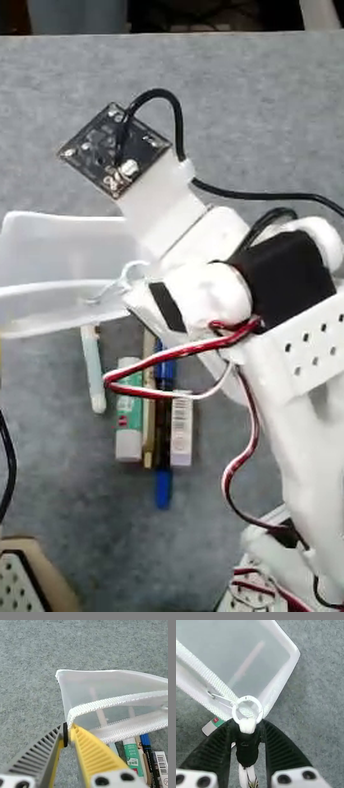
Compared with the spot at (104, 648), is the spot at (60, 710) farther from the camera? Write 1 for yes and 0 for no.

0

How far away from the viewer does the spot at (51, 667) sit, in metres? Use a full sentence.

The z-distance from the camera to the spot at (51, 667) is 0.328 metres.

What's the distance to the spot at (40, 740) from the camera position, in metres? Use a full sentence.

The camera's distance to the spot at (40, 740) comes out to 0.104 metres.

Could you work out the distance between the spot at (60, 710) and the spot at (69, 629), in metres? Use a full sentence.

As the crow flies, the spot at (60, 710) to the spot at (69, 629) is 0.210 metres.

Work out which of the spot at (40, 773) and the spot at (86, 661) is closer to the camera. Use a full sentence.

Looking at the spot at (40, 773) and the spot at (86, 661), what sits nearer the lens is the spot at (40, 773).

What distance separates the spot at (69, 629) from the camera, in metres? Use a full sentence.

The spot at (69, 629) appears at a camera distance of 0.377 metres.

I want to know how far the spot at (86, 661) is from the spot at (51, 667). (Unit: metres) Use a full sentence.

The actual distance between the spot at (86, 661) and the spot at (51, 667) is close to 0.076 metres.

